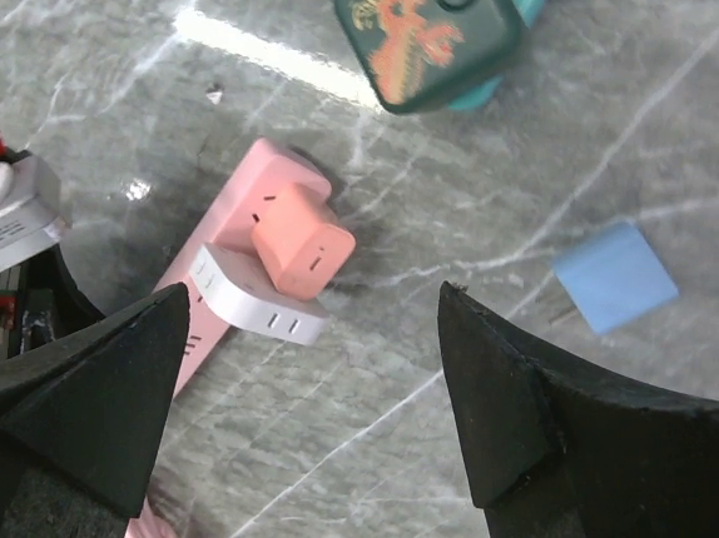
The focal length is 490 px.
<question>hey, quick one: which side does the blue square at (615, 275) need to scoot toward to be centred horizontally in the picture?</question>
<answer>Left</answer>
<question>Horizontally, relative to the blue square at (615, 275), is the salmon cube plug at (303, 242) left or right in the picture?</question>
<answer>Left</answer>
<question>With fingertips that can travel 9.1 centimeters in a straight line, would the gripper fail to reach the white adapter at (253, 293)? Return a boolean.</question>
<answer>False</answer>
